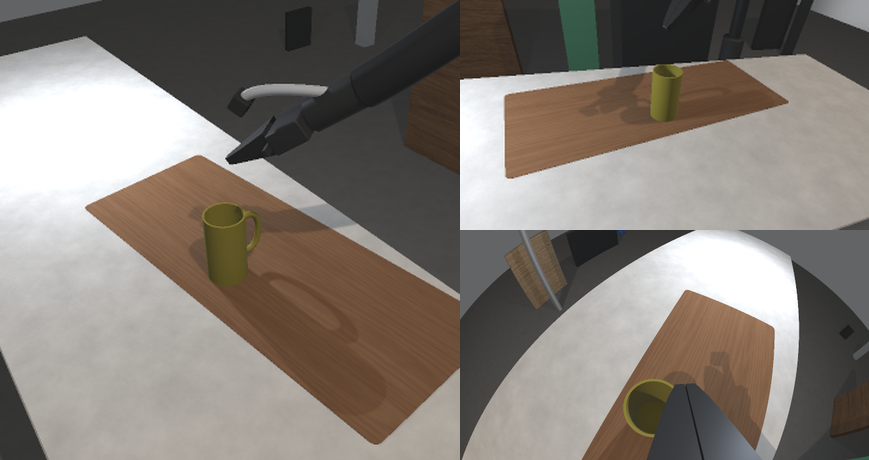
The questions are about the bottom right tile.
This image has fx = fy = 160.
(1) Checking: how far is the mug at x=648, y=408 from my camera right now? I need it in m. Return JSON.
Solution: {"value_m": 0.265}
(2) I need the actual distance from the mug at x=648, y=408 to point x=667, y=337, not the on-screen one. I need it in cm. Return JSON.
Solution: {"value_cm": 15.5}
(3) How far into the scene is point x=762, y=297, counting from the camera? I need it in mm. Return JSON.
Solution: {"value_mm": 453}
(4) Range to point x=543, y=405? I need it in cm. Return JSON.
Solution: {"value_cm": 24.9}
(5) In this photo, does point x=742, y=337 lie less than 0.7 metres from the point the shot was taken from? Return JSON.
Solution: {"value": true}
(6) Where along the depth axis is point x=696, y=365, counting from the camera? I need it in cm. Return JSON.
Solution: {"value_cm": 31.6}
